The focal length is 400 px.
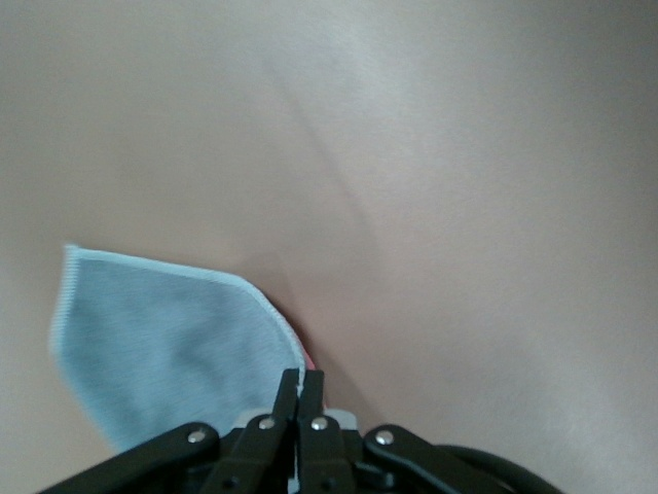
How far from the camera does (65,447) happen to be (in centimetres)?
26.0

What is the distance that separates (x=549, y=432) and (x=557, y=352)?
4.2cm

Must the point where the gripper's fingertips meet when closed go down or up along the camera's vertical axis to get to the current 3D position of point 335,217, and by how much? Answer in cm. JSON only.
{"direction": "up", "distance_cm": 7.7}

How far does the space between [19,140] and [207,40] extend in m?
0.146

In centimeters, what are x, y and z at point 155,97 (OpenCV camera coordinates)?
(-10.8, -9.3, 24.3)

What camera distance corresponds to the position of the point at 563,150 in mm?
202

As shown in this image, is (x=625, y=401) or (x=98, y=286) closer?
(x=625, y=401)

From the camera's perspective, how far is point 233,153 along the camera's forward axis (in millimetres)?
234

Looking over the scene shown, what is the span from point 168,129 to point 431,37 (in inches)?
6.36

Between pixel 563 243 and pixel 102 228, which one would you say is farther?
pixel 102 228

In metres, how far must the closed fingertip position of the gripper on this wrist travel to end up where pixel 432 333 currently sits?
0.084

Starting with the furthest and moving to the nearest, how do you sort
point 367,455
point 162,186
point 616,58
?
point 162,186, point 616,58, point 367,455

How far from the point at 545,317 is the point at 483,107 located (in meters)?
0.114

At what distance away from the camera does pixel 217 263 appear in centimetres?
23.8

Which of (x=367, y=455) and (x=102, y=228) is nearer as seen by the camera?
(x=367, y=455)

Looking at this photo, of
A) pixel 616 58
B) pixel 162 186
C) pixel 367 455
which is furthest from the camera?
pixel 162 186

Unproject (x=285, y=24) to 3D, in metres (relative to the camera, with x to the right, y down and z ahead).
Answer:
(-0.027, -0.129, 0.227)

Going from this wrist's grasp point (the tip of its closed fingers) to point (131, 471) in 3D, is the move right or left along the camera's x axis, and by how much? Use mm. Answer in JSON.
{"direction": "left", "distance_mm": 38}

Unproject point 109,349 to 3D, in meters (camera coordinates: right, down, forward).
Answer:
(-0.141, 0.064, 0.250)

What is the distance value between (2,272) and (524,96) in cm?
34.3

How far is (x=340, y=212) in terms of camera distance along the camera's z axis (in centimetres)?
22.3

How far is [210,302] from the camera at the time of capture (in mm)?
235

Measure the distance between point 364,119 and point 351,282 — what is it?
0.090m

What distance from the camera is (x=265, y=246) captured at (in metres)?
0.232

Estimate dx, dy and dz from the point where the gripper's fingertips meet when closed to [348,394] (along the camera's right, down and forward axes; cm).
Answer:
(2.0, 2.3, 6.0)

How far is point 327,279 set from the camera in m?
0.225

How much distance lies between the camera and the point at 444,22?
211 mm
